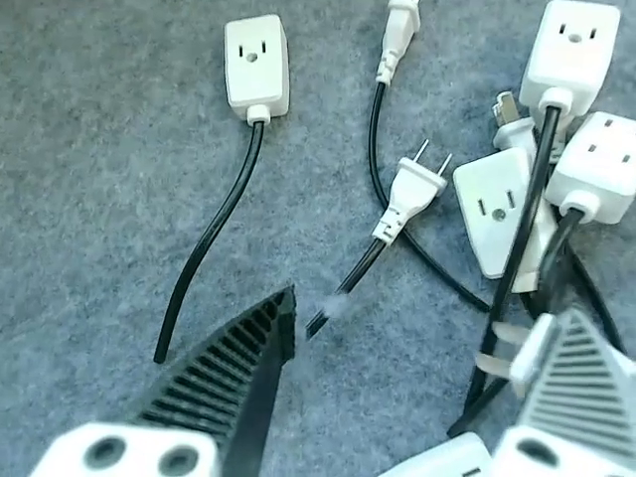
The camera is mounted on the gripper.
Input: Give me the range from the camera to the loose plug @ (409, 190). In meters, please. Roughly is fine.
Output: Approx. 0.20 m
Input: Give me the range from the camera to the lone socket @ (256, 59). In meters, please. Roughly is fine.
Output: Approx. 0.23 m
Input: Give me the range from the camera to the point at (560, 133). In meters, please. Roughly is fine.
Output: Approx. 0.19 m
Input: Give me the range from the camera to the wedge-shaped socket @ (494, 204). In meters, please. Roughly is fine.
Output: Approx. 0.18 m
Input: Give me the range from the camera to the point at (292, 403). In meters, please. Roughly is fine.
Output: Approx. 0.20 m
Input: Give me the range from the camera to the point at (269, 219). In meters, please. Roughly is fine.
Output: Approx. 0.23 m
